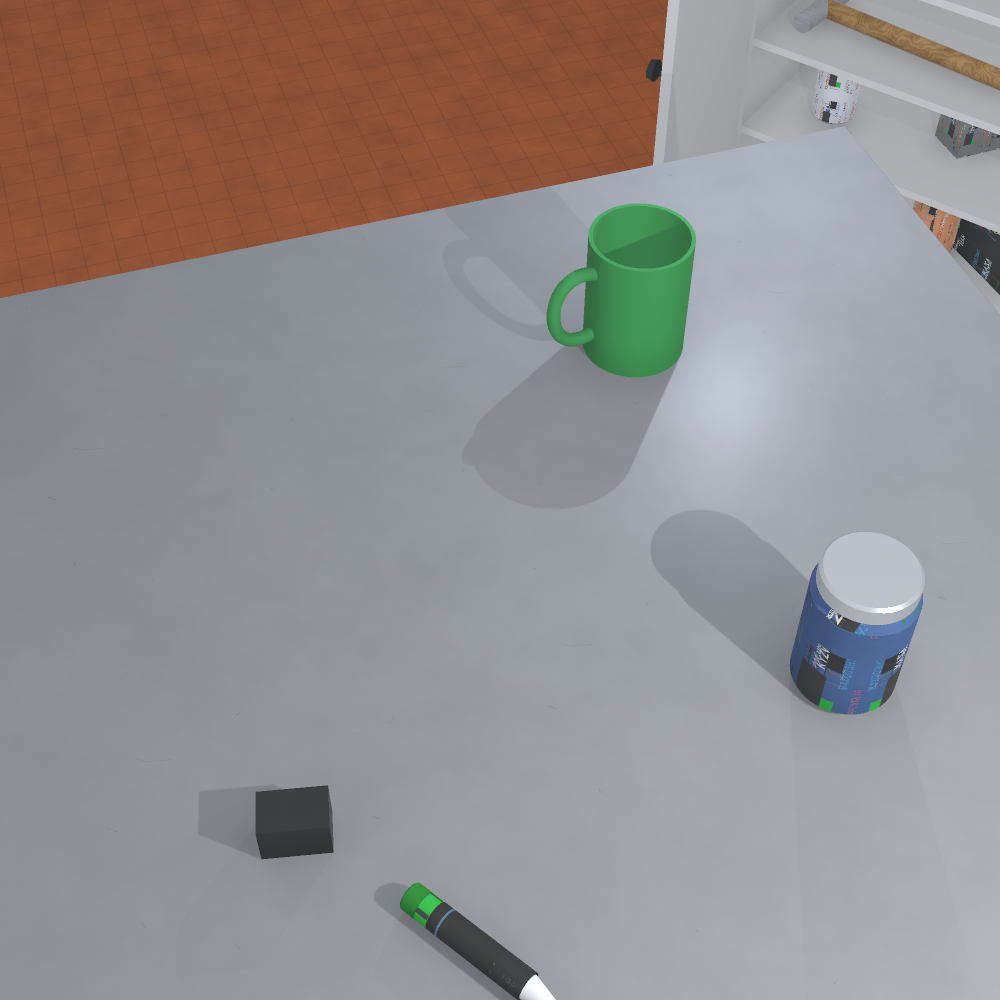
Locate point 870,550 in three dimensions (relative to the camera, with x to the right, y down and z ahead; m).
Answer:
(0.214, 0.029, 0.876)

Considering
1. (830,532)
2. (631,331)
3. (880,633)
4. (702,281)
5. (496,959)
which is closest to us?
(496,959)

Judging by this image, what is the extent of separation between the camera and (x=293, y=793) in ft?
2.812

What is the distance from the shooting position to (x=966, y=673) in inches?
37.29

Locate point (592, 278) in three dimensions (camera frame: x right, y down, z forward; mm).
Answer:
(65, -156, 1071)

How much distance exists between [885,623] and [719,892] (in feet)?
0.582

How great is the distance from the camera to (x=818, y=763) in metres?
0.904

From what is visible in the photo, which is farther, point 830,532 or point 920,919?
point 830,532

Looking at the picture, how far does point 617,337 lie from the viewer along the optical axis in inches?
43.21

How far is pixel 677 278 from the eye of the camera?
1.063m

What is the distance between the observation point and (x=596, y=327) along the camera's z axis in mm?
1106

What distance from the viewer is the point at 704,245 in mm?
1225

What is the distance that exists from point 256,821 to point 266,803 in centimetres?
1.2

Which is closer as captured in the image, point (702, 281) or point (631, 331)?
point (631, 331)

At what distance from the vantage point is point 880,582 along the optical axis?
0.860 m

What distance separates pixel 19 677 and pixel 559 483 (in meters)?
0.378

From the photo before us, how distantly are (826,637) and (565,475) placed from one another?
249mm
